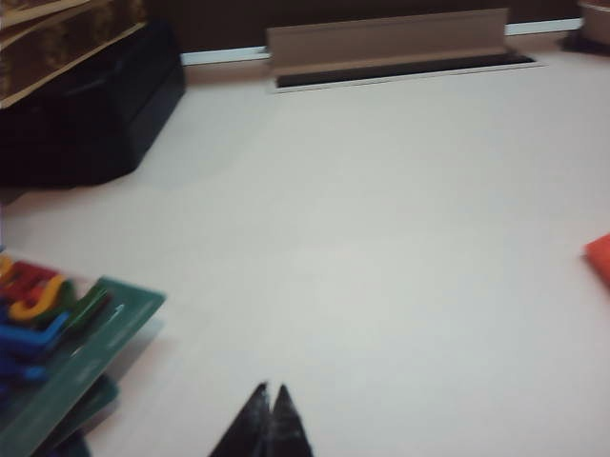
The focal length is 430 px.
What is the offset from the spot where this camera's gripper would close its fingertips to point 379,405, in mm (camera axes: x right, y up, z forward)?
(43, -50, 123)

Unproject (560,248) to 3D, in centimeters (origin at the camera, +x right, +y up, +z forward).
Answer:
(17.3, -1.3, 30.5)

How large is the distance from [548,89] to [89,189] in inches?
20.94

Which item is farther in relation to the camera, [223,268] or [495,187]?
[495,187]

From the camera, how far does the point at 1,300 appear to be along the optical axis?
234mm

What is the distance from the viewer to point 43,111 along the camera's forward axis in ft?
1.159

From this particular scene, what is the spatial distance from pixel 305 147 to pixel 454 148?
0.148 metres

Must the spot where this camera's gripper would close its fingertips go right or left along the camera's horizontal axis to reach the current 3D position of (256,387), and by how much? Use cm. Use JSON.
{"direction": "left", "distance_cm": 2.0}

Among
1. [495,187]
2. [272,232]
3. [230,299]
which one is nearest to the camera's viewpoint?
[230,299]

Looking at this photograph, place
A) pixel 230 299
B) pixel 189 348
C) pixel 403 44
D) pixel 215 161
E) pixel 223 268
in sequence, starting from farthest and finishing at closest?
pixel 403 44
pixel 215 161
pixel 223 268
pixel 230 299
pixel 189 348

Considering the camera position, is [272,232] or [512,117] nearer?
[272,232]

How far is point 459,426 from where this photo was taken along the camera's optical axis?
20.8cm

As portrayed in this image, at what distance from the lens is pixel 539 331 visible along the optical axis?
0.249 metres

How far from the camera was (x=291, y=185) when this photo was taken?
1.273 ft

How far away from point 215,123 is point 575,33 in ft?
1.888

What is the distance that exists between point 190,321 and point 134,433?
0.232ft

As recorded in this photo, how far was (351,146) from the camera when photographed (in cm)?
44.3

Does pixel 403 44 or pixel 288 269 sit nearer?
pixel 288 269

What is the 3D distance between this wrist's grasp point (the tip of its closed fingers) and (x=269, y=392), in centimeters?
14.0

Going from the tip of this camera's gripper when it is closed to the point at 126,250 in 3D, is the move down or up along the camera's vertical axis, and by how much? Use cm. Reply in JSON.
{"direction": "up", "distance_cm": 2.2}

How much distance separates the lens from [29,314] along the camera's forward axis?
22.4 centimetres

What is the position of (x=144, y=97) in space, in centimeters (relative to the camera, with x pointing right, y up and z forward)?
(-17.2, 13.4, 44.2)

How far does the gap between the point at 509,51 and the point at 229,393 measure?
0.659 m

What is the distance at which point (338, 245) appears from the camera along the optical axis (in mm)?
318

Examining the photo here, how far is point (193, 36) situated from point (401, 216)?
1.643 ft

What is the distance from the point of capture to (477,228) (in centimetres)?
32.6

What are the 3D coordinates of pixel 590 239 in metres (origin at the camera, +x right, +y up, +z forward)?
(0.198, -0.007, 0.310)
